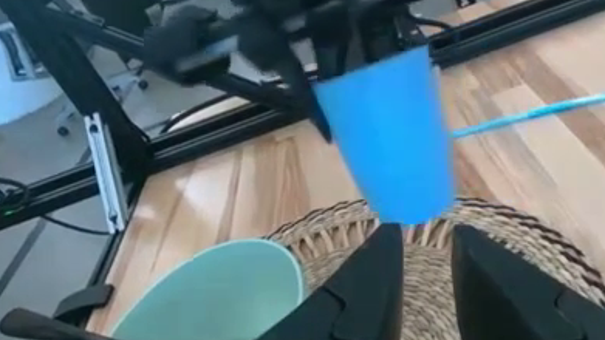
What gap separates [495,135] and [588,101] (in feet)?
0.34

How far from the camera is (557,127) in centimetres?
46.4

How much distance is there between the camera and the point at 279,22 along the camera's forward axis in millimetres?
299

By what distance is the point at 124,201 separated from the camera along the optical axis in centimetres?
69.1

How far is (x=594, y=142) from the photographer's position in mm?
425

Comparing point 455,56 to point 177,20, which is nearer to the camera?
point 177,20

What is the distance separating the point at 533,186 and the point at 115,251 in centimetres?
46.7

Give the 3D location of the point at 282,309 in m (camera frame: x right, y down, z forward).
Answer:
(-0.013, 0.099, 0.365)

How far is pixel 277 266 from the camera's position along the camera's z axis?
1.166 feet

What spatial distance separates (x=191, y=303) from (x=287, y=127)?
0.36m

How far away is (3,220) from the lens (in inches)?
31.17

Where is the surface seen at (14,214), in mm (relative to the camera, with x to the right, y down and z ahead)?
(-405, 62, 789)

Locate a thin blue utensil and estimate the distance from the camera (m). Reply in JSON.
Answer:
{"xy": [542, 112], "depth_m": 0.493}

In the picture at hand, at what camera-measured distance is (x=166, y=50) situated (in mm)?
320

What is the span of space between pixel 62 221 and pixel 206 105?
0.26 m

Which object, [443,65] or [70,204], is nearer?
[443,65]

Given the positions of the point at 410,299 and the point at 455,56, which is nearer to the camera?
the point at 410,299

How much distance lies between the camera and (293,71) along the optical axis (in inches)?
12.11
